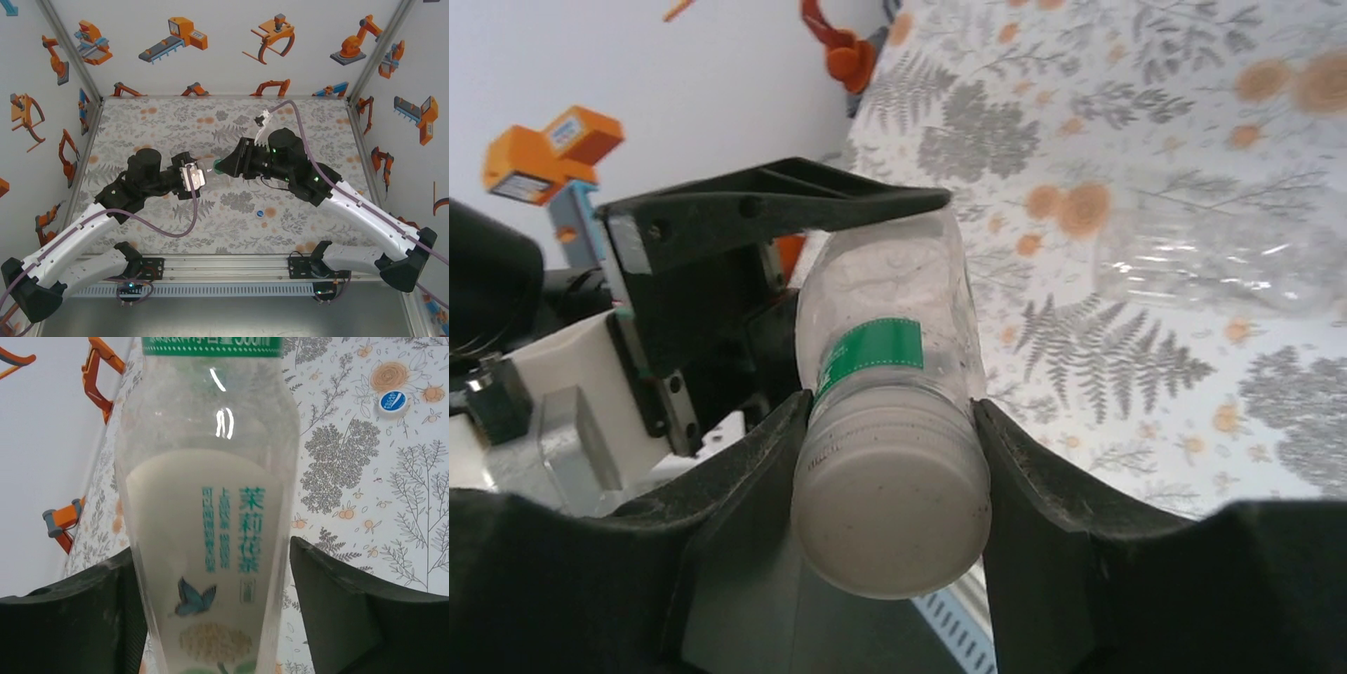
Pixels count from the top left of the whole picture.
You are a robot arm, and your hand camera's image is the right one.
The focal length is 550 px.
<question>Looking at this photo, what's the depth of the spot at (946, 460)? Report lengths in cm. Leave out the unit.</question>
<answer>10.7</answer>
<question>camera to the labelled bottle at pixel (896, 506) distance pls
Report lengths in cm. Leave out the unit.</question>
<answer>10.9</answer>
<question>the spot at (1183, 462) vs the spot at (585, 41), which is further away</question>
<answer>spot at (585, 41)</answer>
